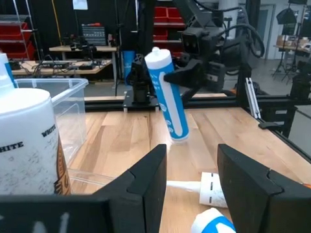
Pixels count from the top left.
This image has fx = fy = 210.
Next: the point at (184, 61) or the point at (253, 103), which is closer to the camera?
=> the point at (184, 61)
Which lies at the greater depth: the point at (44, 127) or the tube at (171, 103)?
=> the tube at (171, 103)
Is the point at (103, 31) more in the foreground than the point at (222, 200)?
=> no
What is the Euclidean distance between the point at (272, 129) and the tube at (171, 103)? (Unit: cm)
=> 34.1 centimetres
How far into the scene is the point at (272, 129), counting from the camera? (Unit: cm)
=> 56.7 centimetres
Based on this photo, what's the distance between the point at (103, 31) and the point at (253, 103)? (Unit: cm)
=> 397.1 centimetres
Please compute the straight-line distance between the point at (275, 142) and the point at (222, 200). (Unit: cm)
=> 29.2 centimetres
